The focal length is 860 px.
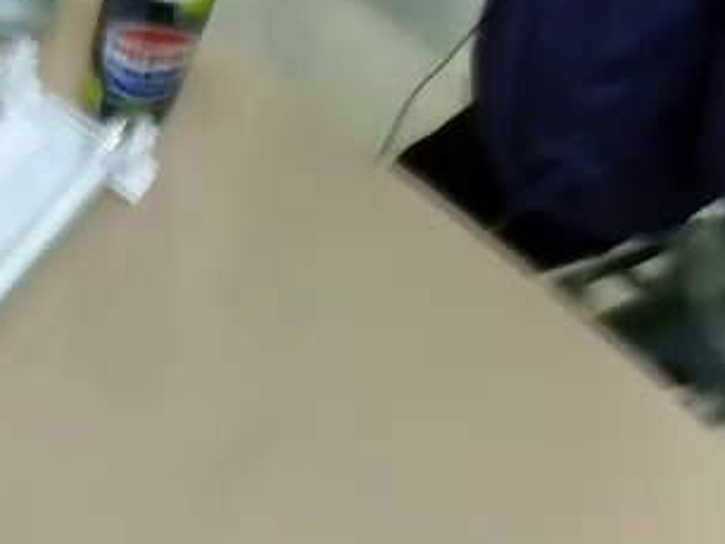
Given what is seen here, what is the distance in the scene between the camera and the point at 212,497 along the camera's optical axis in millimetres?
391

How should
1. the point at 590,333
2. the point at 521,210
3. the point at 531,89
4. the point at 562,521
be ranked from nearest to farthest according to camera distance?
the point at 562,521 < the point at 590,333 < the point at 531,89 < the point at 521,210

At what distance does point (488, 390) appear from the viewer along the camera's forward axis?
47.6 centimetres

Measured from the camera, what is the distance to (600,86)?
0.695 meters

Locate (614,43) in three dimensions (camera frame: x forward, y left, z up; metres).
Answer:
(0.656, -0.202, 0.183)

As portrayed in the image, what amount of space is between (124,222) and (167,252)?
0.027m

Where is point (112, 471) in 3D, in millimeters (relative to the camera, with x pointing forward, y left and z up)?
(377, 114, -91)

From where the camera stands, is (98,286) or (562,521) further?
(562,521)

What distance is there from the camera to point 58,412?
37.6 centimetres

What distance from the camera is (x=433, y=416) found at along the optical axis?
455 millimetres

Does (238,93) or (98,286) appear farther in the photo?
(238,93)

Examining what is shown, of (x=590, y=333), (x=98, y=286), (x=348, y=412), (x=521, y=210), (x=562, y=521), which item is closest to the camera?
(x=98, y=286)

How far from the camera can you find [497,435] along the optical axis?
1.534 feet

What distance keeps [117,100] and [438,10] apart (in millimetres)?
1596

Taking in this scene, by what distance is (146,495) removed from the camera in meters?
0.379

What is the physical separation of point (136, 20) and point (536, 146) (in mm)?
482

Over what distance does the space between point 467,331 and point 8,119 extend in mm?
273

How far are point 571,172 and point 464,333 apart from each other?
34.0 cm

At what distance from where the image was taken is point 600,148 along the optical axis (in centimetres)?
74.0

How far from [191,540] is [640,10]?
49.8cm

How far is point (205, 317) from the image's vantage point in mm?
424

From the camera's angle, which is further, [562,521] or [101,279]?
[562,521]

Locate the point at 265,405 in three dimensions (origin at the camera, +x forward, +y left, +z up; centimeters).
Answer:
(41.9, 4.7, -6.5)
